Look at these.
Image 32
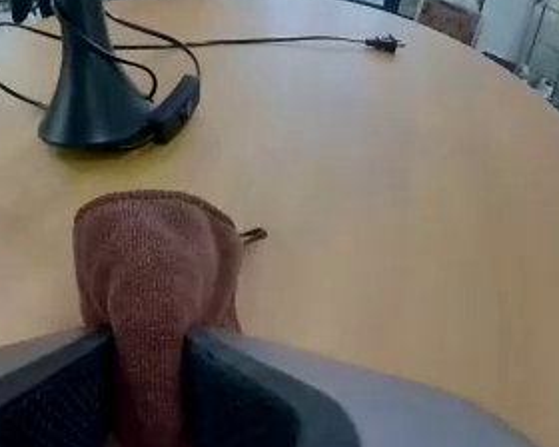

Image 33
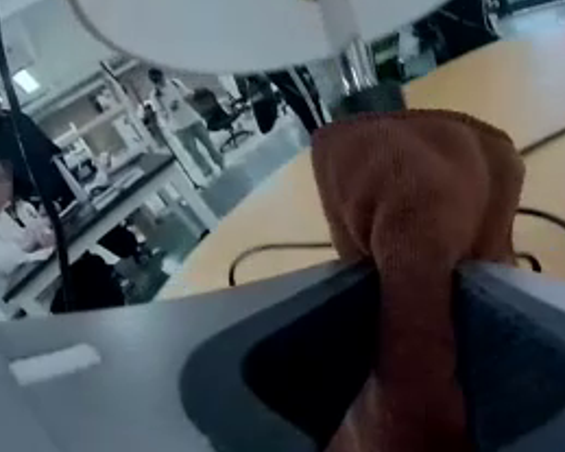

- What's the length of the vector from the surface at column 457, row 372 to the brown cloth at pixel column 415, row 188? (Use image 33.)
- Somewhere around 6.2 cm.
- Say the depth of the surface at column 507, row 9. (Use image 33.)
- 247.2 cm or so.
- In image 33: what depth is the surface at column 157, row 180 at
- Approximately 133.7 cm.
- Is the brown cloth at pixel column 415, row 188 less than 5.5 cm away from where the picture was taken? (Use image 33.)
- no
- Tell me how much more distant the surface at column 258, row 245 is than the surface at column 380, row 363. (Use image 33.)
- by 30.0 cm
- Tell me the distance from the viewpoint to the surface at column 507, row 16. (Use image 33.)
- 247.6 cm, roughly.
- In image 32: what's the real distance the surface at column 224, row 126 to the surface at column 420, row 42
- Looks like 40.4 cm.
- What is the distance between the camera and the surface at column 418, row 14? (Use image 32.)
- Close to 273.9 cm.
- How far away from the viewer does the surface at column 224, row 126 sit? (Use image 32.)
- Approximately 21.7 cm.
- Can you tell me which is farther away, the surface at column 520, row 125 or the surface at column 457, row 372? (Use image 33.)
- The surface at column 520, row 125 sits farther back.
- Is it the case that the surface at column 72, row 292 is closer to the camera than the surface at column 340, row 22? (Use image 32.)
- yes
